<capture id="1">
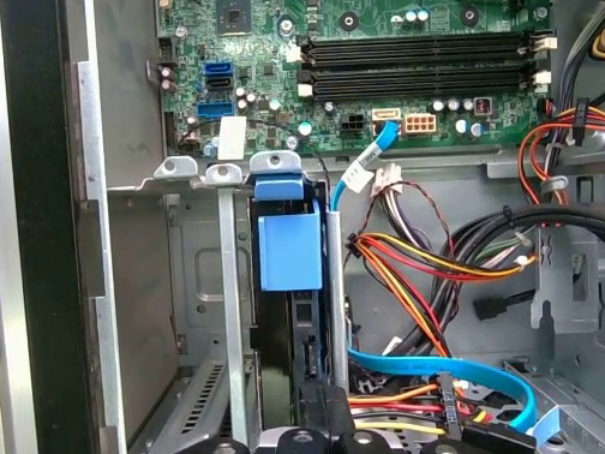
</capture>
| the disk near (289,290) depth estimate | 17 cm. |
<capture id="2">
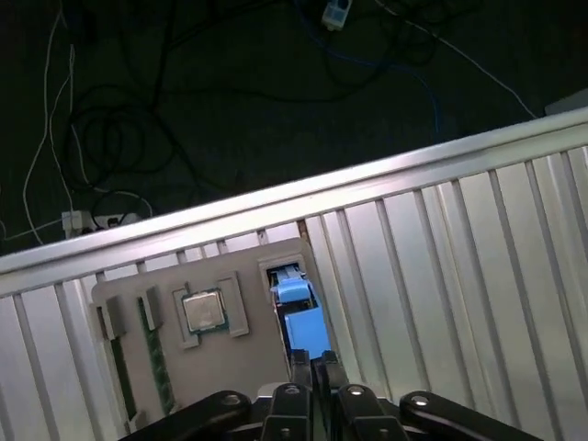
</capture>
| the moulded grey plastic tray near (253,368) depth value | 34 cm. |
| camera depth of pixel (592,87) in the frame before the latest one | 31 cm. |
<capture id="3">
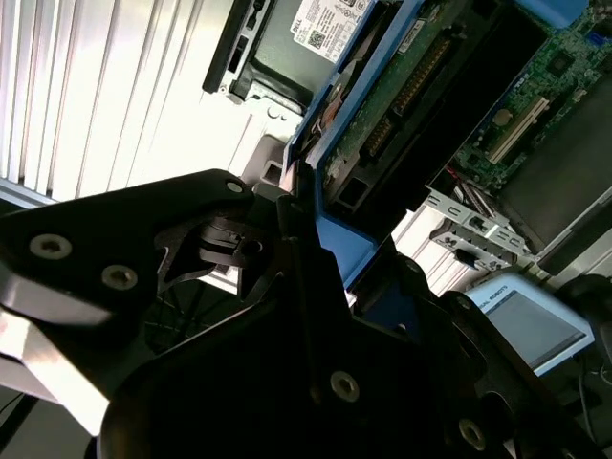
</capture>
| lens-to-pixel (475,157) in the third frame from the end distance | 31 cm. |
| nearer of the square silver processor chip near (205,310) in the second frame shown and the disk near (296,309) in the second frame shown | The disk. |
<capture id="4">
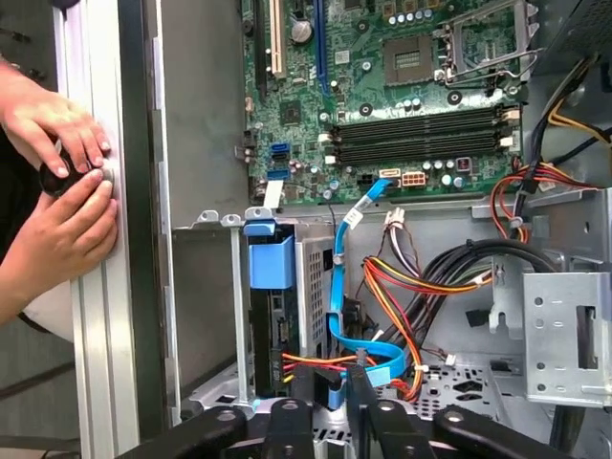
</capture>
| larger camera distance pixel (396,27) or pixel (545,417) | Pixel (396,27). |
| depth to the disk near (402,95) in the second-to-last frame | 12 cm. |
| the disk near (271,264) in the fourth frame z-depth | 22 cm. |
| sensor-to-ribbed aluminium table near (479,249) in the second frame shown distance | 36 cm. |
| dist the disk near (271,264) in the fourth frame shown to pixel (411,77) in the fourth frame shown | 22 cm. |
